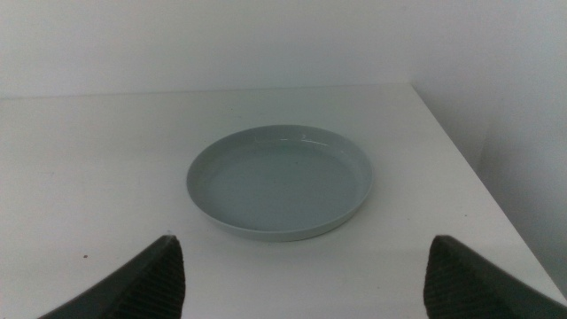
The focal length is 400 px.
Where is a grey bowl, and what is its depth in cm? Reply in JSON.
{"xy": [279, 181], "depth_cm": 40.7}
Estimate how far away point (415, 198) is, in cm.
38.7
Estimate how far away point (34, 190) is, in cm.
40.8
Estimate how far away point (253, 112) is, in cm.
55.7
